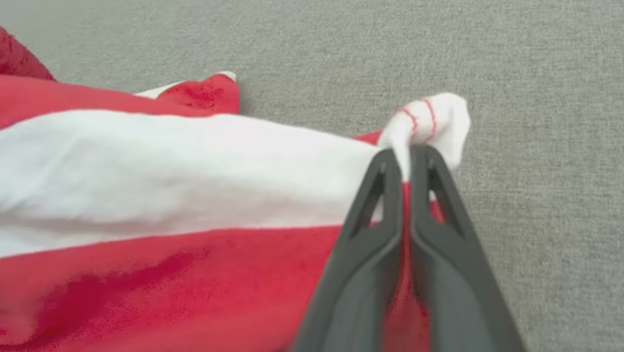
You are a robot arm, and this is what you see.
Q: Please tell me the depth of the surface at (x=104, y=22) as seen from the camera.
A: 40.4cm
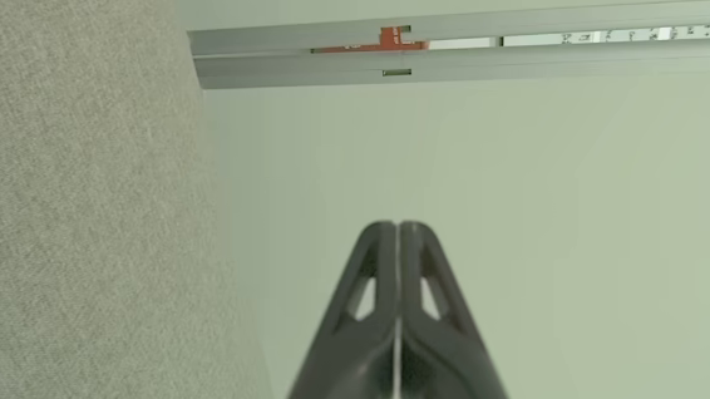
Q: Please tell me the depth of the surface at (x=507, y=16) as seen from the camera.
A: 69.8cm
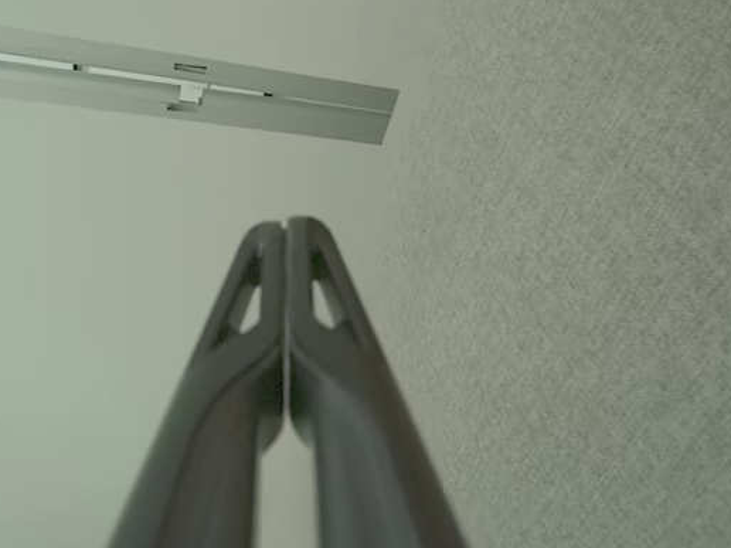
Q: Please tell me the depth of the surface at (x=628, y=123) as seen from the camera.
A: 22.1cm
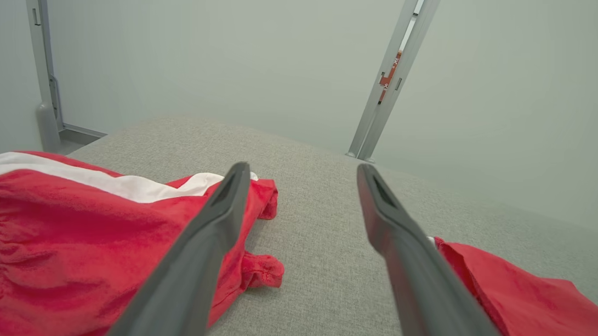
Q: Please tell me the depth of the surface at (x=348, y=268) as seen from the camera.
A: 27.8cm
